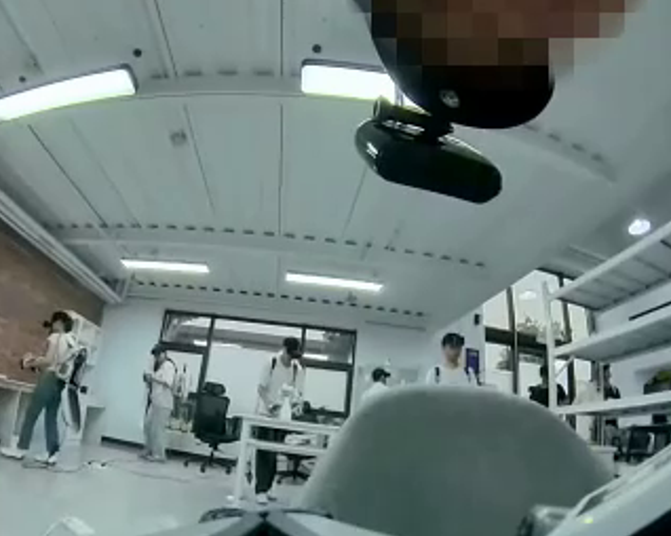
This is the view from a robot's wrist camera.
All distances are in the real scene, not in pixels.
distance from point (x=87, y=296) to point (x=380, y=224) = 4.61m
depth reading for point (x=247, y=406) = 4.54m
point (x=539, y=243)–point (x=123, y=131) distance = 4.06m
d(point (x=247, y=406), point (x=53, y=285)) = 3.52m
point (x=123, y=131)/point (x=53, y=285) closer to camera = point (x=123, y=131)
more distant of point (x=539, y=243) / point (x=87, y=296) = point (x=87, y=296)
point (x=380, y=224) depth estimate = 3.56m
